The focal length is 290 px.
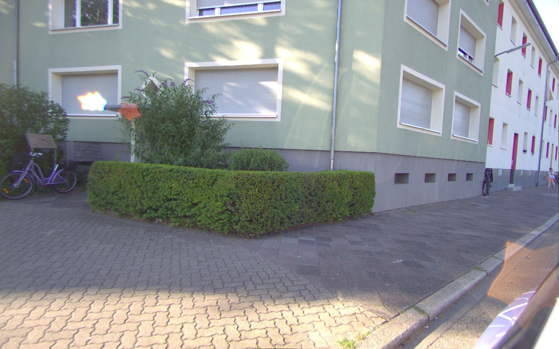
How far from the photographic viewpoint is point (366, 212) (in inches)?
292

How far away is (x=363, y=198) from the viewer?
6.98 metres

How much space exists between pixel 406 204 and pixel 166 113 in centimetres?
729

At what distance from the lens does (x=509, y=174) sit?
17633mm

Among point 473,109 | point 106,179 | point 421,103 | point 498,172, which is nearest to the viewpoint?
point 106,179

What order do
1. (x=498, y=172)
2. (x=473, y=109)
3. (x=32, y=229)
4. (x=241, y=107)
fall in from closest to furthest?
(x=32, y=229) < (x=241, y=107) < (x=473, y=109) < (x=498, y=172)

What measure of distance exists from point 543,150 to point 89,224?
31767mm

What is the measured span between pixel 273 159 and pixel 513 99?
17.9 metres

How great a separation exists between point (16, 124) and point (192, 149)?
4952 millimetres

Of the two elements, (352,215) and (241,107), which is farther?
(241,107)

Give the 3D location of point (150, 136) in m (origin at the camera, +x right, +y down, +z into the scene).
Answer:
(-2.76, -0.73, 6.39)

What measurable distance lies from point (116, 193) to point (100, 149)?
472 centimetres

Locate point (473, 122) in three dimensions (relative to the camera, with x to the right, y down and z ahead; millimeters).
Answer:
(8804, -2076, 12844)

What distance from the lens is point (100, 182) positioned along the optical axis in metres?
5.65

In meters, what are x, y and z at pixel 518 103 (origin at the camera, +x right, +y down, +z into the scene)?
(15.09, -4.06, 17.93)

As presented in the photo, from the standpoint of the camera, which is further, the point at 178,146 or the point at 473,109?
the point at 473,109

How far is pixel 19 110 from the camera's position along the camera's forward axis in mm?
7332

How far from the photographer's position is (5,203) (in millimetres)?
6271

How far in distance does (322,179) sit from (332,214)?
2.85 ft

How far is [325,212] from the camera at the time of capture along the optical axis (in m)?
6.09

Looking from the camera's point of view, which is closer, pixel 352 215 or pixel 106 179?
pixel 106 179

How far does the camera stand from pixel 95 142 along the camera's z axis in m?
10.1

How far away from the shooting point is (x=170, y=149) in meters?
6.34
